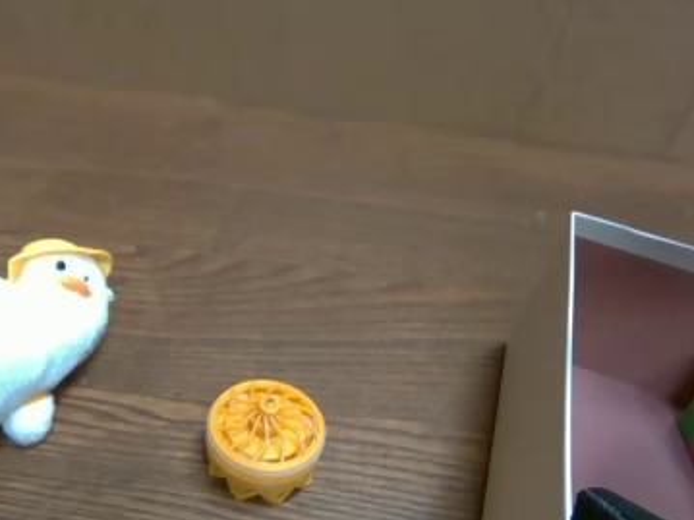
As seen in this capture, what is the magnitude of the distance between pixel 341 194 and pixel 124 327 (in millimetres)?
218

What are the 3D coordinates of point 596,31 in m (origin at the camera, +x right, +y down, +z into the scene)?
(0.211, -0.196, 0.579)

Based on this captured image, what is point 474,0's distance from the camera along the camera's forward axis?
0.555 m

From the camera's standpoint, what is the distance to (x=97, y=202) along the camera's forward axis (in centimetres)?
41.8

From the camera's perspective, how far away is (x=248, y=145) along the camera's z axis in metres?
0.526

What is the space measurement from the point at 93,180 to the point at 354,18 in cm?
26.8

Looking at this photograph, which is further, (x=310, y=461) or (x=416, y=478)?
(x=416, y=478)

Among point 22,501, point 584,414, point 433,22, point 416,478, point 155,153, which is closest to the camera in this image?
point 22,501

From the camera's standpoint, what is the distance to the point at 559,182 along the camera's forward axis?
57.9cm

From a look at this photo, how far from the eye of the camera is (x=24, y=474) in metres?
0.246

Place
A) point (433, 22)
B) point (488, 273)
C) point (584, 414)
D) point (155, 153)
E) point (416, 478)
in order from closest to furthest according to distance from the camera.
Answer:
point (416, 478) < point (584, 414) < point (488, 273) < point (155, 153) < point (433, 22)

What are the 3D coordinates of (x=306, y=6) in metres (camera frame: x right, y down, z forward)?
(-0.037, -0.217, 0.546)

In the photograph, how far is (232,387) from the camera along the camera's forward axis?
0.311 meters

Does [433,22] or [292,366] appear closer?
[292,366]

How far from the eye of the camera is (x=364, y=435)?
305 mm

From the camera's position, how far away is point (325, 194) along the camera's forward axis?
1.598 feet

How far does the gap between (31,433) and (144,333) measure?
0.087 meters

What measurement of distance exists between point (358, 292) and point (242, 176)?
0.149 m

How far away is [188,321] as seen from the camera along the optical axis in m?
0.343

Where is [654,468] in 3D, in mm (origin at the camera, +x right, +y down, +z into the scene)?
(151, 104, 328)

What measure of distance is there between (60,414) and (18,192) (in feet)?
0.670

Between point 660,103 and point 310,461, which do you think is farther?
point 660,103

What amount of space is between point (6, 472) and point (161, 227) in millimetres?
200
